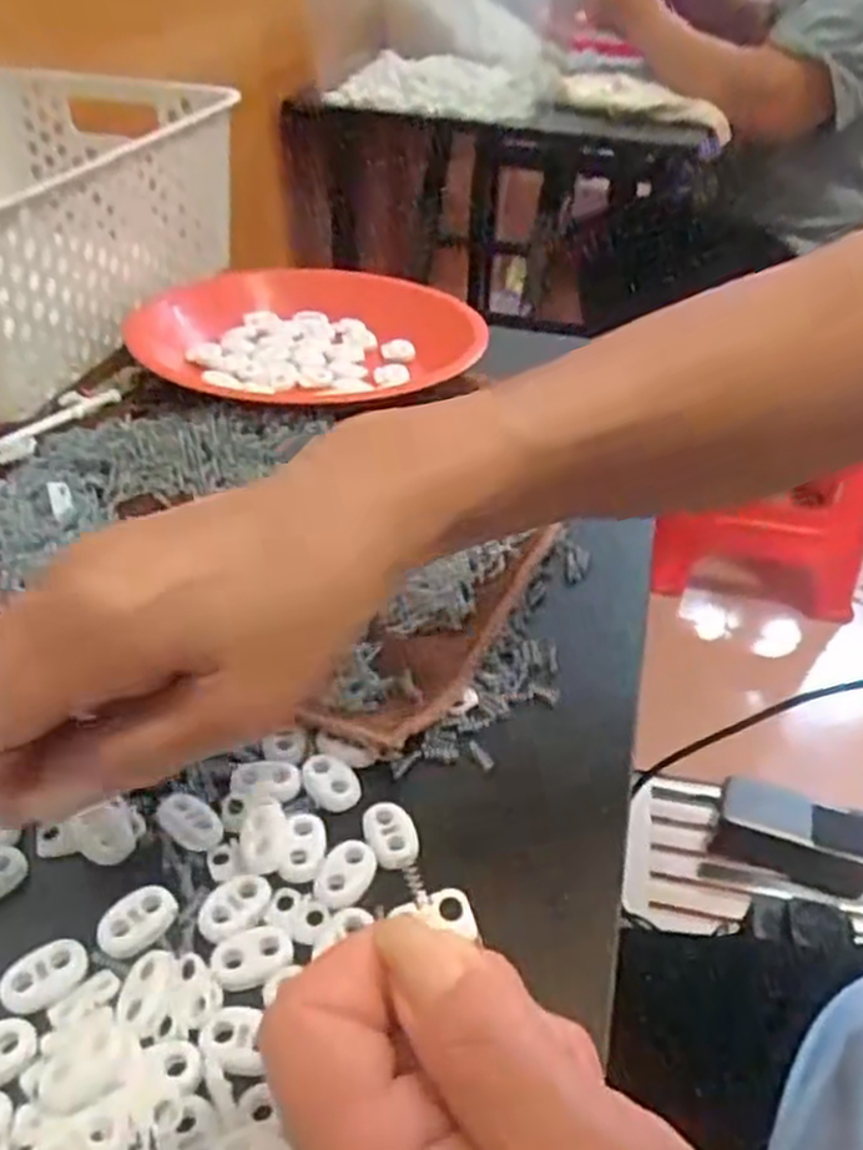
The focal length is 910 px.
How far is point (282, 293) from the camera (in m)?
0.53
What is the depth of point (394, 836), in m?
0.28
